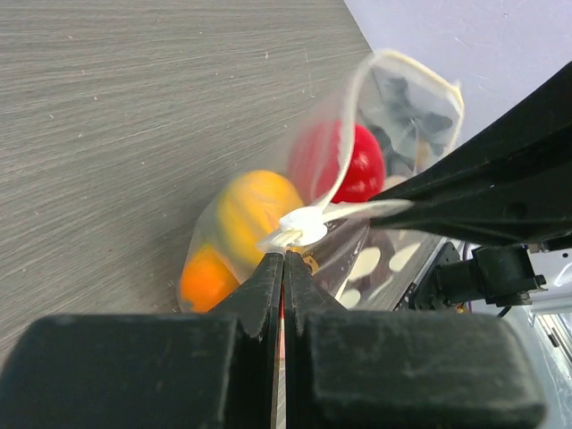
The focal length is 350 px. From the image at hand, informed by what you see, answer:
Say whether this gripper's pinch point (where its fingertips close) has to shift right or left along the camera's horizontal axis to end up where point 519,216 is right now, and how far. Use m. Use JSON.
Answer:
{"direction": "right", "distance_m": 0.104}

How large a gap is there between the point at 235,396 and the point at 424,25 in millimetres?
821

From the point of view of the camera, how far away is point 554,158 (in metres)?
0.15

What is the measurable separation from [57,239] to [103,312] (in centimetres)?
6.4

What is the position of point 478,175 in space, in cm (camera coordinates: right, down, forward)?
(9.6, -2.0, 17.4)

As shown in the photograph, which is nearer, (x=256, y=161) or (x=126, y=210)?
(x=126, y=210)

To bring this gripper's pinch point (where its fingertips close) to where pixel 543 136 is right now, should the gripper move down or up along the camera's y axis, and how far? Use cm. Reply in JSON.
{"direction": "up", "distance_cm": 4.9}

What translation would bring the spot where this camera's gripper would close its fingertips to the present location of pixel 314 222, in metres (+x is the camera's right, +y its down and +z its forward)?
(0.016, -0.014, 0.025)

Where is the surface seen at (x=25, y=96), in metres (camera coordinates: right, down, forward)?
(-0.209, -0.095, 0.278)

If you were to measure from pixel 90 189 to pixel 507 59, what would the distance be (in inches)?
28.55

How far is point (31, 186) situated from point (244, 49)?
0.32m

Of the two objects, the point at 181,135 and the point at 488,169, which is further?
the point at 181,135

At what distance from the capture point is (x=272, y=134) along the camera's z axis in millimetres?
446

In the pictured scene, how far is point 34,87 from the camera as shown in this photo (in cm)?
28.4

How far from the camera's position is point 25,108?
0.901 feet

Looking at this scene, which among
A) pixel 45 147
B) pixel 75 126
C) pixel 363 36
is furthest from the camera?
pixel 363 36

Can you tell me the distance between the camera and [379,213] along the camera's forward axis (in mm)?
203

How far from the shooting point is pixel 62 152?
0.923 ft

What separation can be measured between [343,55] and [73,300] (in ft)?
1.91

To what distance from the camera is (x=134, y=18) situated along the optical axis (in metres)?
0.37

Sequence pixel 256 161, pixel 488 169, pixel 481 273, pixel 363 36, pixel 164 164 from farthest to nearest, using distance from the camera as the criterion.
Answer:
pixel 363 36 > pixel 481 273 > pixel 256 161 > pixel 164 164 > pixel 488 169

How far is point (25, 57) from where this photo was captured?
288 millimetres

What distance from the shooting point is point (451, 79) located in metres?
0.71

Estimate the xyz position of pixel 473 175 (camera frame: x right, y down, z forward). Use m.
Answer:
(0.093, -0.020, 0.174)

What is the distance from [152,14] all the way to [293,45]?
228 mm

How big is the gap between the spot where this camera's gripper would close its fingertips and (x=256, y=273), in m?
0.04

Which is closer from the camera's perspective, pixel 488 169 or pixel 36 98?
pixel 488 169
